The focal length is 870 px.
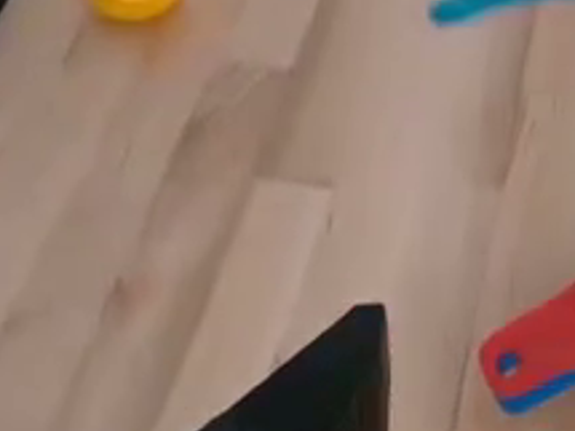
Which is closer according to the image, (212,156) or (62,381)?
(62,381)

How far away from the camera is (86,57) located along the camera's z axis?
55.5cm

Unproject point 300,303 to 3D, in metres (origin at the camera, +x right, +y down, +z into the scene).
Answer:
(0.009, 0.045, 0.446)

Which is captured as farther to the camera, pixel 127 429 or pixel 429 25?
pixel 429 25

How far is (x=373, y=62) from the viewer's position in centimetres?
52.8

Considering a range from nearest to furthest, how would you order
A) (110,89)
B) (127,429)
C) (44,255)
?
1. (127,429)
2. (44,255)
3. (110,89)

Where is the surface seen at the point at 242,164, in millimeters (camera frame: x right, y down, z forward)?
(-23, -29, 498)

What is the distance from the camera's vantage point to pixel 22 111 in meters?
0.54

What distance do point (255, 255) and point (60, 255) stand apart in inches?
4.01

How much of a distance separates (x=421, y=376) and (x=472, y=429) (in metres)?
0.04

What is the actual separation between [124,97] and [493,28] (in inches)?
9.05

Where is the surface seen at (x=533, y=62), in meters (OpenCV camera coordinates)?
(0.152, -0.094, 0.514)

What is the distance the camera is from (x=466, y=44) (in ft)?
1.73

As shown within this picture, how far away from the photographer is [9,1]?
1.932 ft

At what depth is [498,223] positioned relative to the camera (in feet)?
1.50

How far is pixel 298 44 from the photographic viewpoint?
54.3 cm

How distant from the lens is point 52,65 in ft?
1.82

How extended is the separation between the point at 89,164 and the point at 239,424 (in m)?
0.45

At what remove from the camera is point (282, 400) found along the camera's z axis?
0.254 feet

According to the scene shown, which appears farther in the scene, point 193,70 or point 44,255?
point 193,70

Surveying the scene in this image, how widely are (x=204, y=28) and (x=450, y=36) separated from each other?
0.15 meters

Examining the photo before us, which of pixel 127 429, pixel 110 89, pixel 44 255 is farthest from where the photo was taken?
pixel 110 89

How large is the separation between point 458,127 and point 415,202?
58mm
